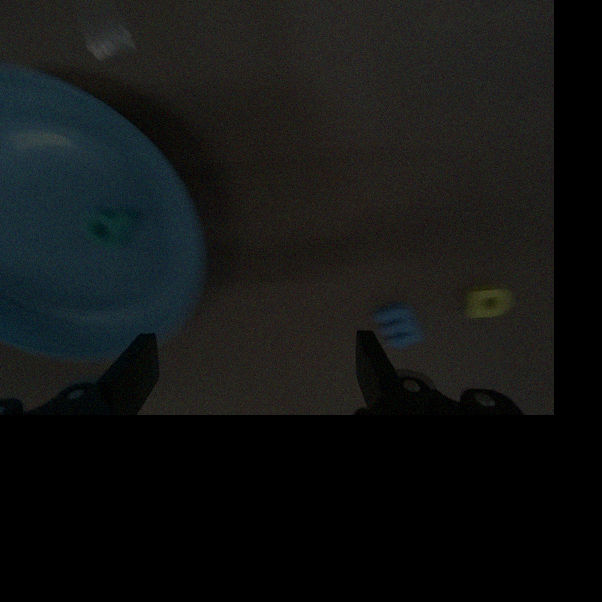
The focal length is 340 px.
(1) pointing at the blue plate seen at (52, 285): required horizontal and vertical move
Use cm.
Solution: 15.6 cm to the left; 0.1 cm up
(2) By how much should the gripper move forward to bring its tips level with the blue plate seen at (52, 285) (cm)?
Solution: 7.9 cm
